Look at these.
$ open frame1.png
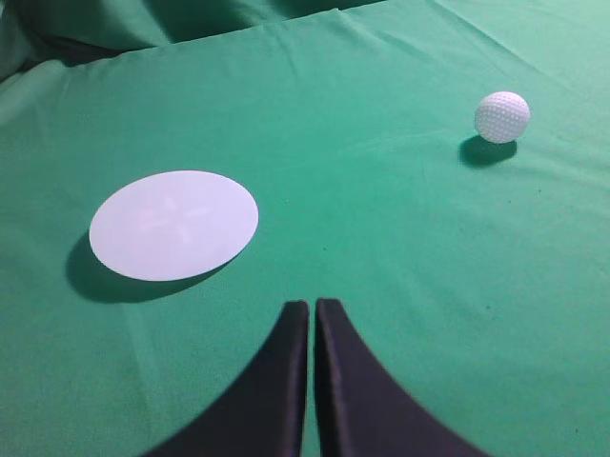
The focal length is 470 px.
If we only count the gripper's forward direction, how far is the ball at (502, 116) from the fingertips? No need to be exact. roughly 10 inches
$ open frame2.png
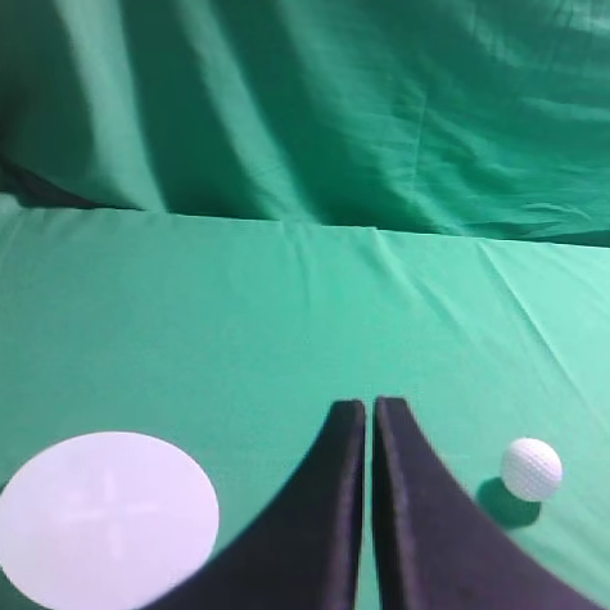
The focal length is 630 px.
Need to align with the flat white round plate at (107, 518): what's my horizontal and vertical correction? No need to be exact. left 6 inches, then down 7 inches
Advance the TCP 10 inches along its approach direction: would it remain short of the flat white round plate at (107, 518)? no
